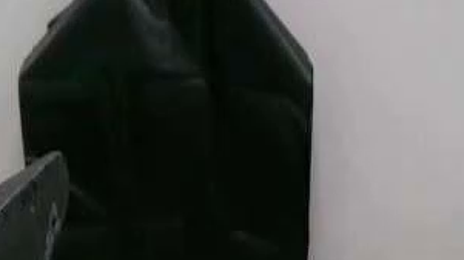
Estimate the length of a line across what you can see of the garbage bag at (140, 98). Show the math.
Real size ≈ 28.7 cm
Edge pixels: (20, 94), (311, 104)
Size in the image = √((311 - 20)² + (104 - 94)²) = 291 px
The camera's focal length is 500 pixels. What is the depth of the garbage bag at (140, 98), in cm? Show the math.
Depth = focal length · real size / size in the image = 500 · 28.7 / 291 = 49.3 cm
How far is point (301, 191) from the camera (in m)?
0.48
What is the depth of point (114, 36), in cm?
49.2
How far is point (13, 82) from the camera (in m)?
0.55
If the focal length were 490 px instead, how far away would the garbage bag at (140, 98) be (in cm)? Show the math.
Depth = focal length · real size / size in the image = 490 · 28.7 / 291 = 48.3 cm
